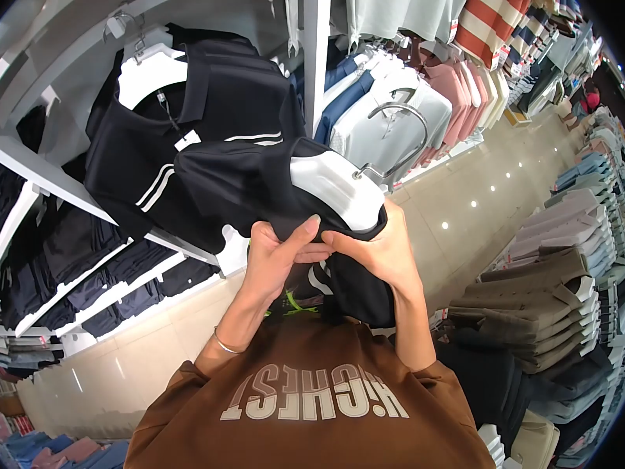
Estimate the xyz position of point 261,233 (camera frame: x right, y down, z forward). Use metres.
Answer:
(-0.058, -0.001, 0.267)

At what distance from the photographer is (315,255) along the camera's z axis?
11.27 inches

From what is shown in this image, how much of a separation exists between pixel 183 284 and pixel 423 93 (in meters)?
1.456

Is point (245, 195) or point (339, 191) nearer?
point (339, 191)

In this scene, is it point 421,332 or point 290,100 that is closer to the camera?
point 421,332

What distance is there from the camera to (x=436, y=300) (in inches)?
56.28

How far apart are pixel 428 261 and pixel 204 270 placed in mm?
1447

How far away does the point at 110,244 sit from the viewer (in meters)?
0.504

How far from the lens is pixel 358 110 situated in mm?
553

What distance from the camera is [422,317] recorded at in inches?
10.93

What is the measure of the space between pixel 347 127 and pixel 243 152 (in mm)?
386

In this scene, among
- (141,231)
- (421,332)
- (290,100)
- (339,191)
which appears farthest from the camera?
(141,231)

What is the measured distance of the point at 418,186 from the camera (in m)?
1.636

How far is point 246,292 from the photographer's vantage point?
26.2cm

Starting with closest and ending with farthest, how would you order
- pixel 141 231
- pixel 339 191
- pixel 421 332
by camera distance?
pixel 339 191
pixel 421 332
pixel 141 231

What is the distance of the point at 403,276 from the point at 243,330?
212 mm

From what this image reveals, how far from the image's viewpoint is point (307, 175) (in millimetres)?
254

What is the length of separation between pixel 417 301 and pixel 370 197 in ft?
0.452

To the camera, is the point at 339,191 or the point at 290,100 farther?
the point at 290,100

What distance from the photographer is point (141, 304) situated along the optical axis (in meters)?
1.132

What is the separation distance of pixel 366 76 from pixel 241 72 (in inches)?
14.81

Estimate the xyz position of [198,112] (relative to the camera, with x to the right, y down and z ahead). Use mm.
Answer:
(-195, -217, 346)

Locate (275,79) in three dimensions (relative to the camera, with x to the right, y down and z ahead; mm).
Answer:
(-57, -269, 348)
